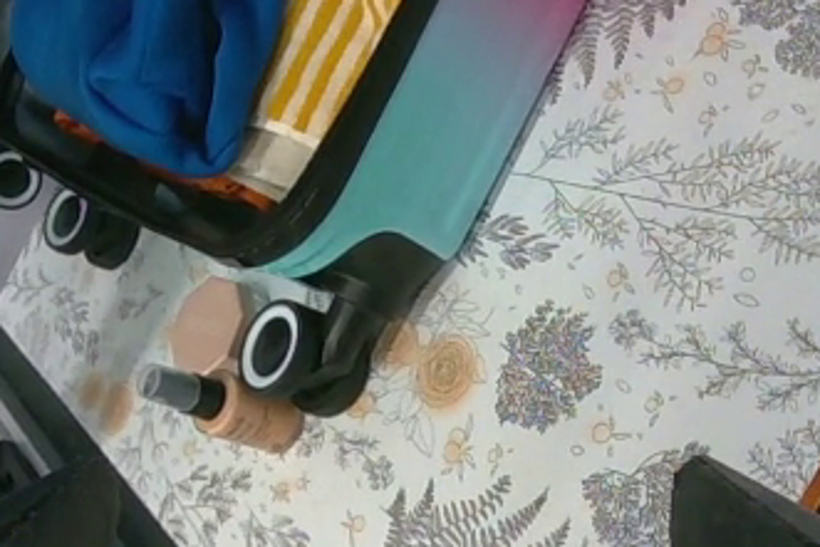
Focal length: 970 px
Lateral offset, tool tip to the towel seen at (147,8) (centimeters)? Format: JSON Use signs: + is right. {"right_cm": -12.1}
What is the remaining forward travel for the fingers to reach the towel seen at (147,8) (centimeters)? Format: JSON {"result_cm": 34.9}
